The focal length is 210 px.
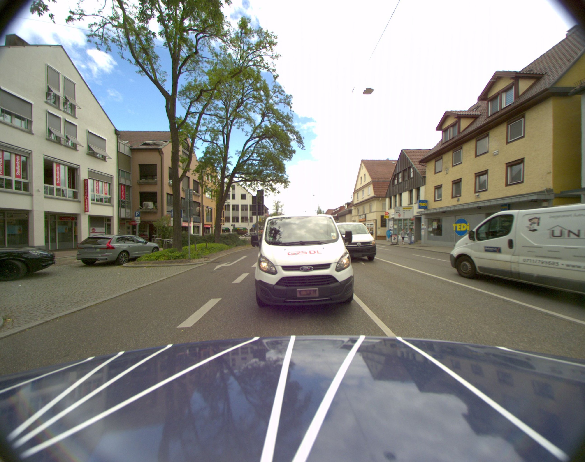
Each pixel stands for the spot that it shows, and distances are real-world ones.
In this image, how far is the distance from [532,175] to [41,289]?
76.7ft

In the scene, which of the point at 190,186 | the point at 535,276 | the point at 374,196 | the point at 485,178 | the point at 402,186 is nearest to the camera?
the point at 535,276

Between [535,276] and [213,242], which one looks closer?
[535,276]

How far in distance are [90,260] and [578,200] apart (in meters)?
25.4

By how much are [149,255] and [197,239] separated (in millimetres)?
7641

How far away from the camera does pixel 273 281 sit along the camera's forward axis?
11.1 feet

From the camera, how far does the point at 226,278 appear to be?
25.0 ft

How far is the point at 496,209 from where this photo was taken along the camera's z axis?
13.8m

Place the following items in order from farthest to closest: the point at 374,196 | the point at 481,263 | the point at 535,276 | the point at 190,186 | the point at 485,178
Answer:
the point at 374,196 > the point at 190,186 > the point at 485,178 > the point at 481,263 > the point at 535,276

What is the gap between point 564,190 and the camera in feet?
35.8

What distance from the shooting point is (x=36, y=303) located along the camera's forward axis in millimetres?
5355

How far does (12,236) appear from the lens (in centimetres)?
1528

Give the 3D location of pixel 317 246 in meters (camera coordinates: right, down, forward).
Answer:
(0.47, 0.27, 4.12)

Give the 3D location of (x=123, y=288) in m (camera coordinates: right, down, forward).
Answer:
(-5.52, 1.78, 6.68)

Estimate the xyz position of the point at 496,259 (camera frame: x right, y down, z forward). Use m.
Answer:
(5.12, 0.65, 5.19)

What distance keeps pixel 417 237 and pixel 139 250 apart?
2589cm

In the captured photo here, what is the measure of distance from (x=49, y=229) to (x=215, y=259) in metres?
16.5

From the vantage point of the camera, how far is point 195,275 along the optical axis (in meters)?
8.57

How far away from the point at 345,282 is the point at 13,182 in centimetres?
2157

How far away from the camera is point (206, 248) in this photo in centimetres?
1462

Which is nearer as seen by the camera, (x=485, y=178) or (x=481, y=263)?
(x=481, y=263)

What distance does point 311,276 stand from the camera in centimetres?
349

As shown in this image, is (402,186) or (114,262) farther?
(402,186)
